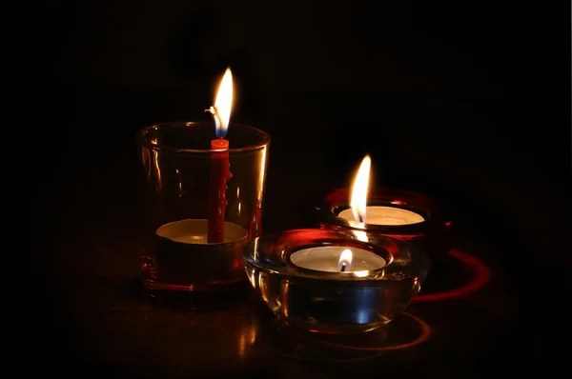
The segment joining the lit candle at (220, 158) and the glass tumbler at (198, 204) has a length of 0.029 metres.
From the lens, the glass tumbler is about 0.624 metres away.
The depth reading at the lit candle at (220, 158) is 0.603 metres.
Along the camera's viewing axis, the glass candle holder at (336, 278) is 0.563 metres out.
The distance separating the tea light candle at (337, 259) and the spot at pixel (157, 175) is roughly 0.081 metres.
